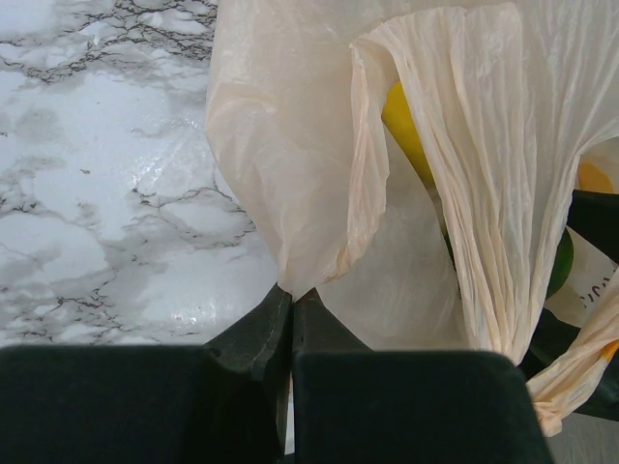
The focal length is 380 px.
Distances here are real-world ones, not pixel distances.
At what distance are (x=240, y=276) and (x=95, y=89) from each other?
0.153 meters

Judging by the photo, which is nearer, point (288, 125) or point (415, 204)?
point (288, 125)

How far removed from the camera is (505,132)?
0.600ft

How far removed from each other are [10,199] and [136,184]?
8.2cm

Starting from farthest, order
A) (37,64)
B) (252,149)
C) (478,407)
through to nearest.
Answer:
(37,64) > (252,149) > (478,407)

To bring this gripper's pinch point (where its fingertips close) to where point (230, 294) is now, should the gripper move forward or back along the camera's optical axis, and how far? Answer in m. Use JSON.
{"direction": "forward", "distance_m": 0.118}

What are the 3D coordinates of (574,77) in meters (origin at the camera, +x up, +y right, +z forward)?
(0.080, 0.133, 0.189)

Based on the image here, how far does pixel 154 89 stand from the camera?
0.243 meters

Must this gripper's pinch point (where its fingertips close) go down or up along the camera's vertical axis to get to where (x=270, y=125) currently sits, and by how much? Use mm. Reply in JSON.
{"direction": "up", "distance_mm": 72}

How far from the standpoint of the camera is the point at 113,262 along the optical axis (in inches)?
10.10

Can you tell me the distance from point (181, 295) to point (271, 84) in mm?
156

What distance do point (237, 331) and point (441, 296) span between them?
184mm

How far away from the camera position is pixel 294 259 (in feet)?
0.466

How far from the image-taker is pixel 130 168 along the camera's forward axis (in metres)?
0.249

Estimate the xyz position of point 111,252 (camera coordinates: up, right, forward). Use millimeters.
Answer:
(-11, -136, 255)

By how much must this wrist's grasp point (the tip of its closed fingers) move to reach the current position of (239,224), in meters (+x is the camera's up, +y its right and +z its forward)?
(0.027, -0.044, 0.112)

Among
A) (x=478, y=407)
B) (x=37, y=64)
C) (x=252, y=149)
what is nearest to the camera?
(x=478, y=407)

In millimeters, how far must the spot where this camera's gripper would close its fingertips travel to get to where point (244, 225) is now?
122

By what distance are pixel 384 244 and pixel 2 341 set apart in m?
0.268

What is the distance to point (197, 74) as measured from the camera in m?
0.244

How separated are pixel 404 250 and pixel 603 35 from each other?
0.493 ft

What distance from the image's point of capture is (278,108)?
7.29 inches

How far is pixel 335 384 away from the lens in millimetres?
31

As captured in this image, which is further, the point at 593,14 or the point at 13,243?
the point at 13,243

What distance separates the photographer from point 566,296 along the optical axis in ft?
0.803

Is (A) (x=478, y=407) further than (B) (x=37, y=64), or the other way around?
(B) (x=37, y=64)

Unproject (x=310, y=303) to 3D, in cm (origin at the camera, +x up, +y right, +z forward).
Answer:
(-1.9, 0.0, 11.1)
